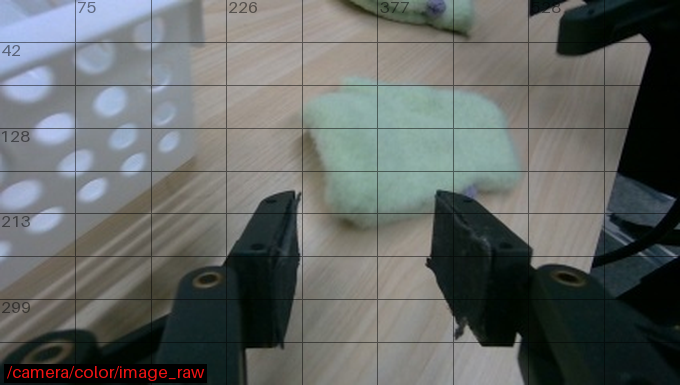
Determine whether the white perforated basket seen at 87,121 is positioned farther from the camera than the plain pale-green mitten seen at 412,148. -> No
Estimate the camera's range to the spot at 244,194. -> Approximately 15.0 cm
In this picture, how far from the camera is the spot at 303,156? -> Approximately 16.9 cm
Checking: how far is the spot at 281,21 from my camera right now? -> Approximately 22.3 cm
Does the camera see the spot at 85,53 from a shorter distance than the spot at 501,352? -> Yes
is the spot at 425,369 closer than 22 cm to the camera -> Yes
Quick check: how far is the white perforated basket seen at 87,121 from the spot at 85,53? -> Approximately 1.9 cm
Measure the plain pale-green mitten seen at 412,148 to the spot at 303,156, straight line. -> Approximately 5.2 cm
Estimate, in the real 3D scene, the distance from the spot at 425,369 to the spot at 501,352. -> Approximately 3.5 cm
